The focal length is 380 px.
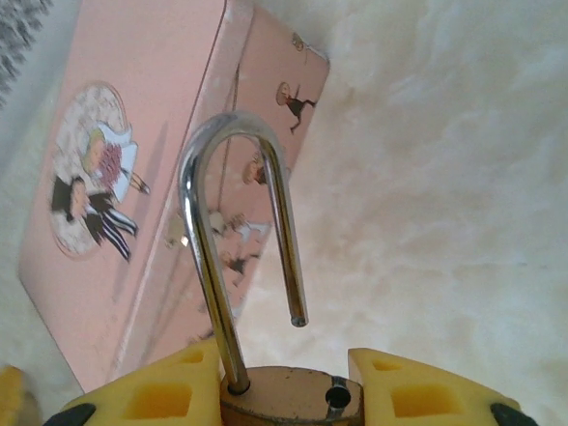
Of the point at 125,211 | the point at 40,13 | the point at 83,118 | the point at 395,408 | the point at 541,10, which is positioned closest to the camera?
the point at 395,408

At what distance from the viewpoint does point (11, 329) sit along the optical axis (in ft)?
1.83

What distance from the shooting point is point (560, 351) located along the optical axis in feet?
0.50

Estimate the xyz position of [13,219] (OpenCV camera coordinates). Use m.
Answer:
(-0.430, 0.011, 0.593)

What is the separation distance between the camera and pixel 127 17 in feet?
0.74

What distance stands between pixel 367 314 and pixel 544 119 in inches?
4.89

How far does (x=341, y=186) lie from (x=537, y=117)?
10.0 centimetres

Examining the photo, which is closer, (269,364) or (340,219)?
(340,219)

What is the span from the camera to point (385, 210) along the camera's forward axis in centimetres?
20.6

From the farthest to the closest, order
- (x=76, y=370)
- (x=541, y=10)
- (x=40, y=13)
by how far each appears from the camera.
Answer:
(x=40, y=13)
(x=76, y=370)
(x=541, y=10)

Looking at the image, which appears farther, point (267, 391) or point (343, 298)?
point (343, 298)

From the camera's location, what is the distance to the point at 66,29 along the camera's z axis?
1.610 ft

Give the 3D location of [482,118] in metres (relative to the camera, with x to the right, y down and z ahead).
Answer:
(0.094, -0.045, 0.180)

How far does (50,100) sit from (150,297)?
46.6 cm

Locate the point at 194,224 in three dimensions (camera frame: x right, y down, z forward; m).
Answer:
(-0.017, 0.002, 0.071)

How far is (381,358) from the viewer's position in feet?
0.26

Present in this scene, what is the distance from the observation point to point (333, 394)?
0.248 ft

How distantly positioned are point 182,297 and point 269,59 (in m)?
0.14

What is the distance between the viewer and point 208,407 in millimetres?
63

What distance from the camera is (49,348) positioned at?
1.518ft

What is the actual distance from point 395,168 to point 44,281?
0.843 ft

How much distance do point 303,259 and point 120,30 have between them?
7.10 inches

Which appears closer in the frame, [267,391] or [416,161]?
[267,391]
